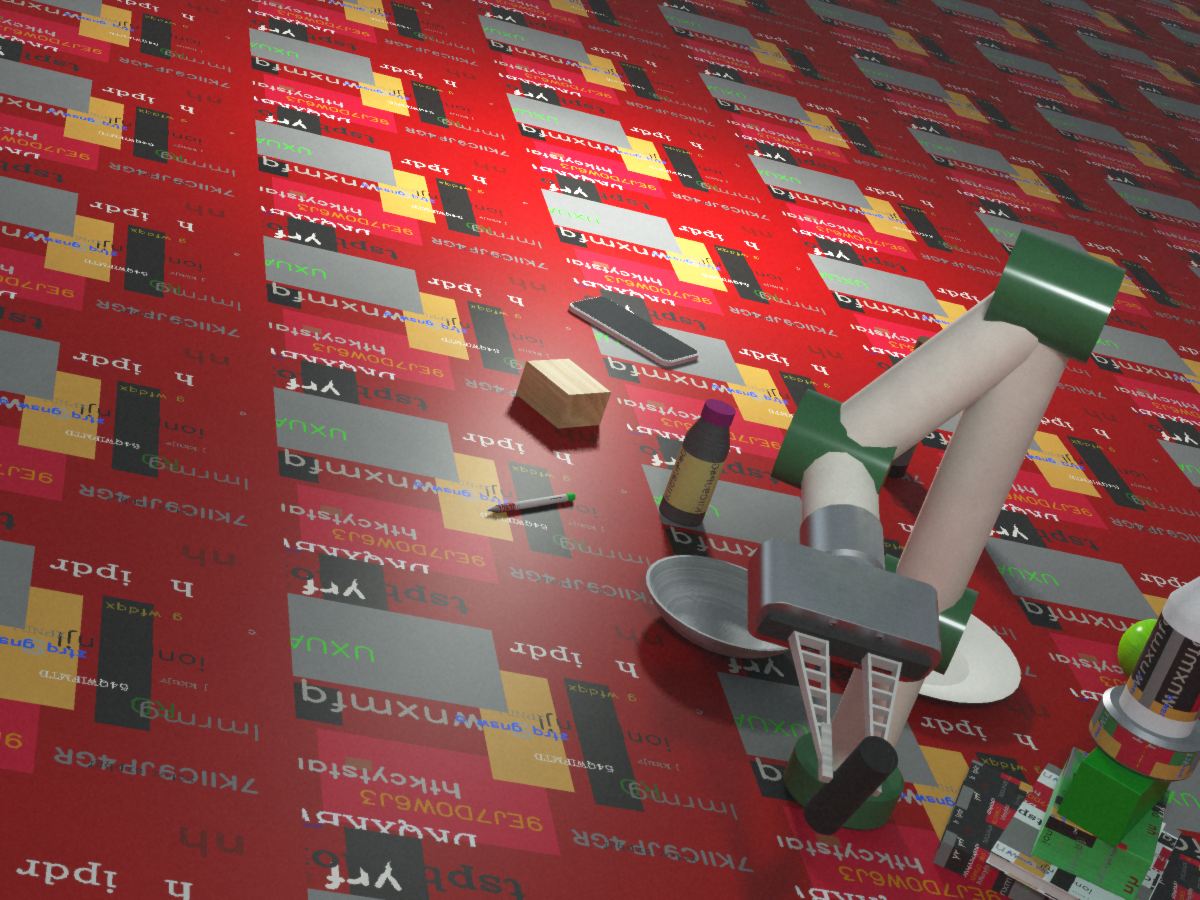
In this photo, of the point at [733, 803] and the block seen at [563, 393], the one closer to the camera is the point at [733, 803].
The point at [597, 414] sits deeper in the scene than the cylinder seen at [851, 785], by 0.86m.
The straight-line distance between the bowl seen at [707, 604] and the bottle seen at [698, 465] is 0.16m.
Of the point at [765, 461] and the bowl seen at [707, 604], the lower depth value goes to the bowl seen at [707, 604].
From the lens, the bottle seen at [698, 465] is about 2.09m away.
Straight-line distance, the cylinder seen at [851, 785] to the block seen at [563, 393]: 0.89m.
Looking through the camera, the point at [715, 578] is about 2.00m away.
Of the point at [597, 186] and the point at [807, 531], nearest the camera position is the point at [807, 531].
